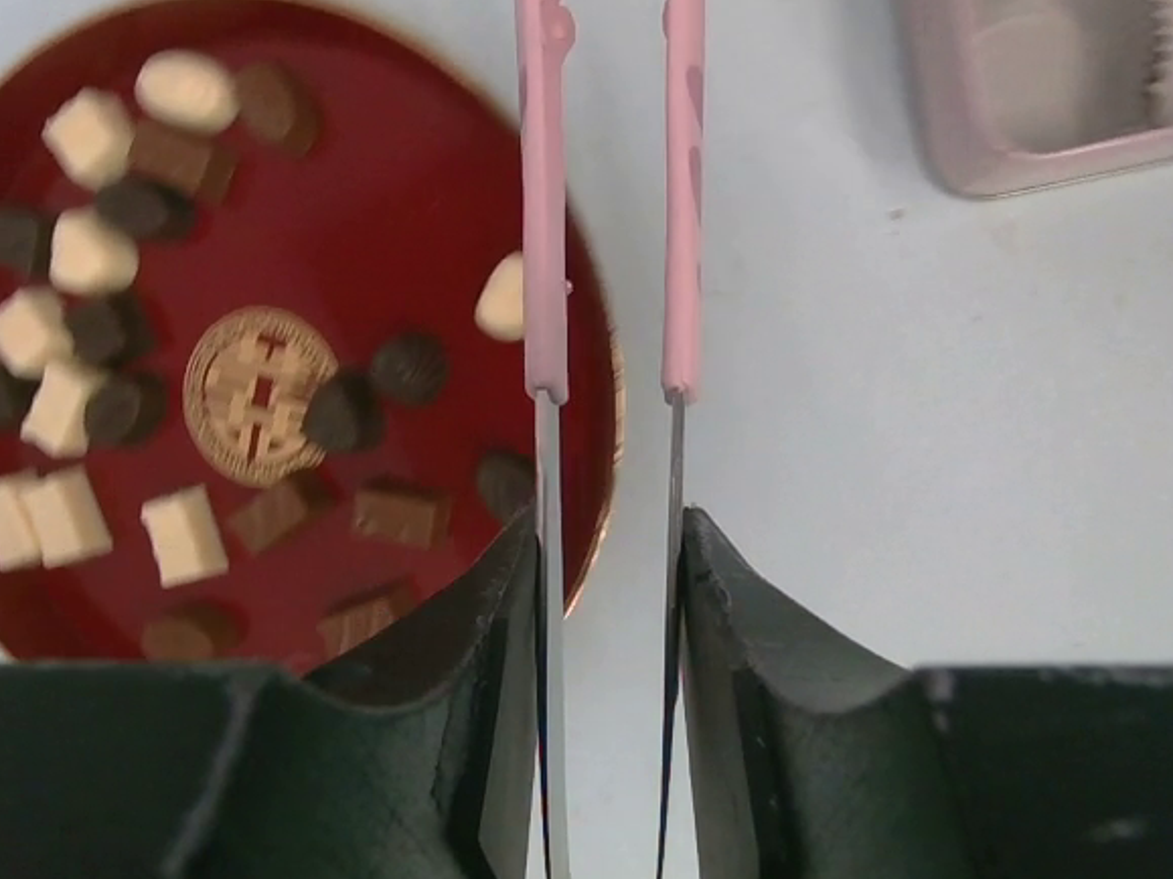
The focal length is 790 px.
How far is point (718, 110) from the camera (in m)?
0.285
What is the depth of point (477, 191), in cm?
29.7
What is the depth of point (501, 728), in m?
0.092
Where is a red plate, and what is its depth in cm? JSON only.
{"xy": [375, 237], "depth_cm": 30.6}
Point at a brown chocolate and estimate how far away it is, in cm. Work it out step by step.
Location: (298, 497)
Endpoints: (239, 540), (323, 480)
Apparent size = √((323 − 239)² + (540 − 480)²) = 103 px
Real size ≈ 4.0 cm
Distance from the camera = focal length × real size / apparent size = 790 × 4.0 / 103 = 30.7 cm
